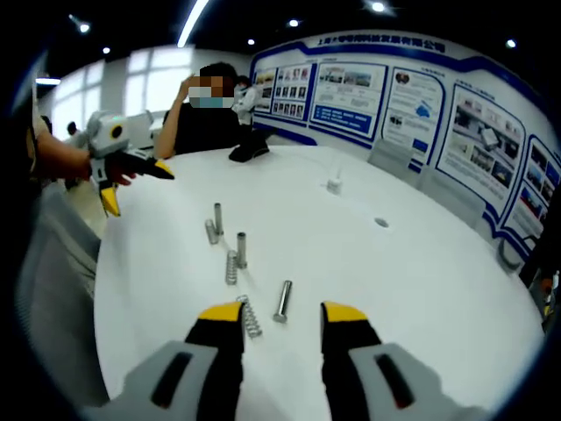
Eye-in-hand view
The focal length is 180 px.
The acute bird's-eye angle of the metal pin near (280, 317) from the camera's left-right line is 81°.
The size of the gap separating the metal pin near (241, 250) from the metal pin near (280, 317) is 0.060 m.
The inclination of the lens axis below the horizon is 31°.
